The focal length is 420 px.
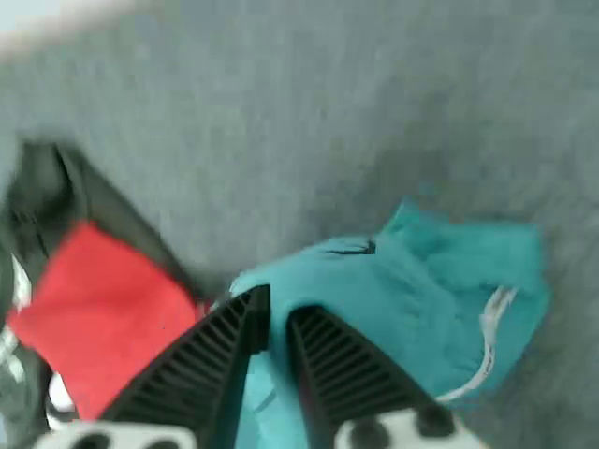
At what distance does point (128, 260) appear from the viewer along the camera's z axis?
30.6 cm

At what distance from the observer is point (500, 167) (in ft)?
0.92

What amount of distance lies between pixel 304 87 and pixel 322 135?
0.04 m

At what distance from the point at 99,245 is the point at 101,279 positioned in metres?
0.03

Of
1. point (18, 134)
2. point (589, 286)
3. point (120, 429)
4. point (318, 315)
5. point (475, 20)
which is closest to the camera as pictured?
point (120, 429)

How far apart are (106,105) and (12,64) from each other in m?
0.11

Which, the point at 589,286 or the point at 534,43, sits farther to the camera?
the point at 534,43

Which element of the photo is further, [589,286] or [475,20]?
[475,20]

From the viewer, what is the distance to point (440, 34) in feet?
1.02

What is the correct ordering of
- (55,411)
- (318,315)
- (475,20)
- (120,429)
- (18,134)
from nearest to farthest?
(120,429) < (318,315) < (55,411) < (475,20) < (18,134)

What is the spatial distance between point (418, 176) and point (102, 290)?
0.23 meters

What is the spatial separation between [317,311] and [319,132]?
0.701 feet

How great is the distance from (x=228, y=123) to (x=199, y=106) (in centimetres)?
3.0

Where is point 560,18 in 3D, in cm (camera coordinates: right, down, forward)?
(18.6, -14.7, 29.8)

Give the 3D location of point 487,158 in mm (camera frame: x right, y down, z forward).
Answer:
(127, -45, 285)

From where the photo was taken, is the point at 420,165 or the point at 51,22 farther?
the point at 51,22

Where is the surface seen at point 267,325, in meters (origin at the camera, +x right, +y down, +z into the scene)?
(-0.009, 0.029, 0.123)

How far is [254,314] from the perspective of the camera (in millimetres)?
118

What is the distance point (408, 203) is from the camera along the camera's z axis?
0.29 m

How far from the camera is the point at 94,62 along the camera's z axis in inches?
14.37

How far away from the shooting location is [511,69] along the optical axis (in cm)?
29.5

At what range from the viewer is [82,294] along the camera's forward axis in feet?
0.96

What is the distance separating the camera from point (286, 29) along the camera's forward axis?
1.108ft
